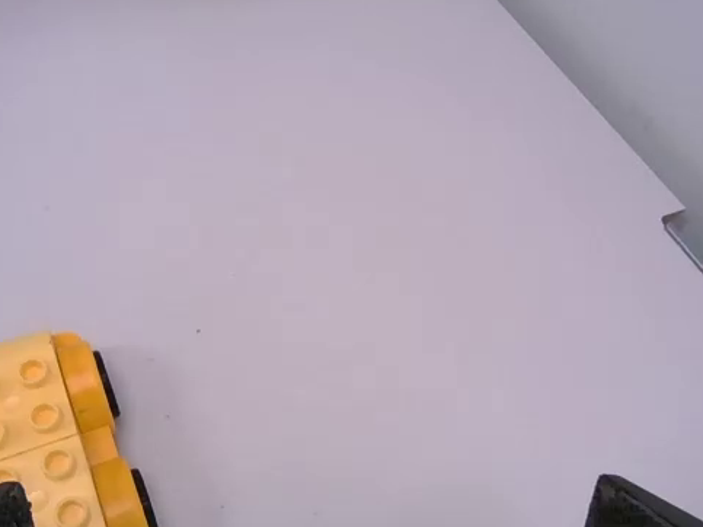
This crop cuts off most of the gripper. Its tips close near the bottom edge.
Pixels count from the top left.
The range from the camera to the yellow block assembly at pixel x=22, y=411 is 18 cm.
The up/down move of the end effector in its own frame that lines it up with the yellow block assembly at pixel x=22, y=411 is 4 cm down.
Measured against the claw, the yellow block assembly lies left.
